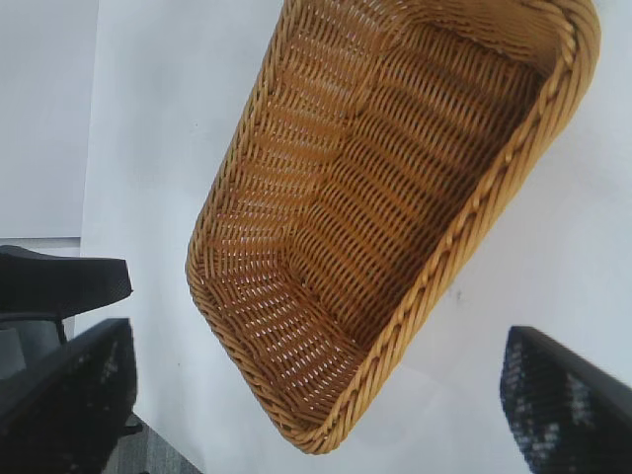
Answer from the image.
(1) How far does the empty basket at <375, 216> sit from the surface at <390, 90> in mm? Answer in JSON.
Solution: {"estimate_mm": 90}
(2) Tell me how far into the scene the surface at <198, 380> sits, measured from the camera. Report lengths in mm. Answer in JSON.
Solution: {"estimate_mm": 524}
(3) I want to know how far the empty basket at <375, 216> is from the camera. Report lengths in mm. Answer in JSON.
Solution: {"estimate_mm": 357}
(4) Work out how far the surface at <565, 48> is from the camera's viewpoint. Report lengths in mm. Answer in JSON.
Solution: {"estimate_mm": 198}
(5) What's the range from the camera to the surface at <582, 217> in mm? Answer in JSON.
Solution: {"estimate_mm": 269}
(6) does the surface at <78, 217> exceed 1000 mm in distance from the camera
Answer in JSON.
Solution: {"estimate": false}
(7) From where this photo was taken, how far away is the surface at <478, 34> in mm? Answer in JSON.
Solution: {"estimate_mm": 296}
